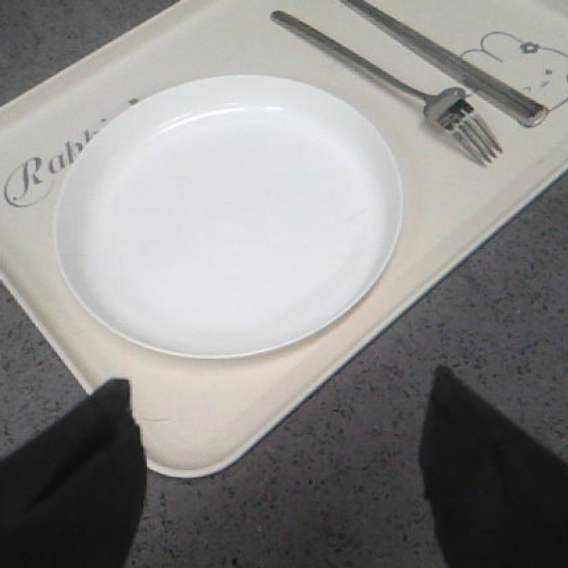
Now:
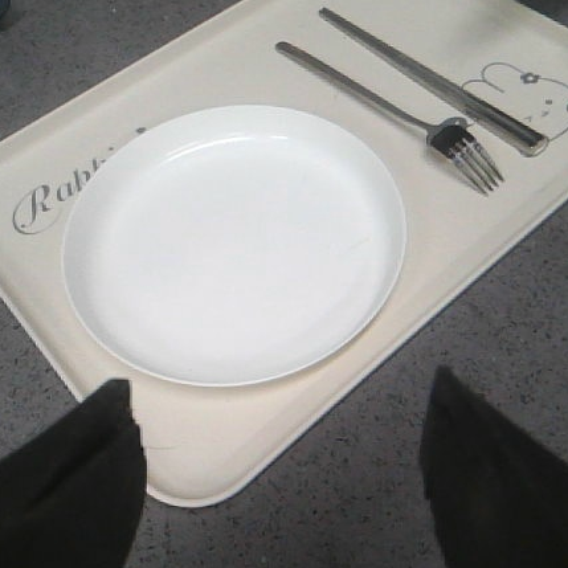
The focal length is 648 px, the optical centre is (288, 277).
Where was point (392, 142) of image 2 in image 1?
[389, 113]
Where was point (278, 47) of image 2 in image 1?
[273, 15]
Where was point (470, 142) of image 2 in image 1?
[469, 112]
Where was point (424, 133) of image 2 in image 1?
[422, 103]
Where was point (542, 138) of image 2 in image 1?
[541, 108]
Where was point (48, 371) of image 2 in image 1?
[42, 344]
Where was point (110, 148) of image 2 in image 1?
[102, 120]
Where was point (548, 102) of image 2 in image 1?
[548, 72]
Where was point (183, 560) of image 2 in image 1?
[179, 530]
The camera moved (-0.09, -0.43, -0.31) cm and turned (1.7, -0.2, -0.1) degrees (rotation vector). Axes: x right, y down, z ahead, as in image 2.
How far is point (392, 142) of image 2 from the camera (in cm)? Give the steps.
In image 1: (389, 113)
Lens distortion: small
Corrected for the turn = (389, 113) rotated by (-1.7, 0.2, 0.1) degrees = (391, 133)
Disparity in y = 133 - 142 = -9 px, too small to triangulate
Depth ~ 39.7 cm
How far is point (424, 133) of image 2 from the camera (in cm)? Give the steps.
In image 1: (422, 103)
Lens distortion: small
Corrected for the turn = (422, 103) rotated by (-1.7, 0.2, 0.1) degrees = (424, 124)
Disparity in y = 124 - 133 = -9 px, too small to triangulate
Depth ~ 39.9 cm
